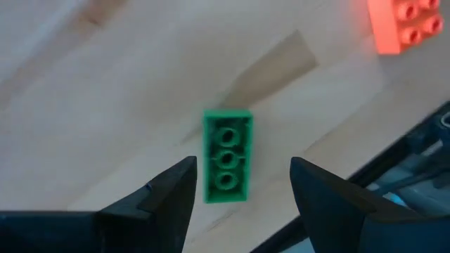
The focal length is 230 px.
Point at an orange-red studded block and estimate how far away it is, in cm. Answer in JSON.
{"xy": [406, 20], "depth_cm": 14.5}
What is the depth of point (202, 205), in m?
0.191
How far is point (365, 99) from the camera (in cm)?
18.5
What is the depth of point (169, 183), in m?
0.076
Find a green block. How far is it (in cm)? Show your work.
Pixel: (227, 123)
Endpoints: (204, 156), (249, 156)
Size in pixels = 249 - 204 = 45 px
Physical size ≈ 3.1 cm
Depth = focal length * physical size / size in pixels = 230 * 3.1 / 45 = 15.8 cm
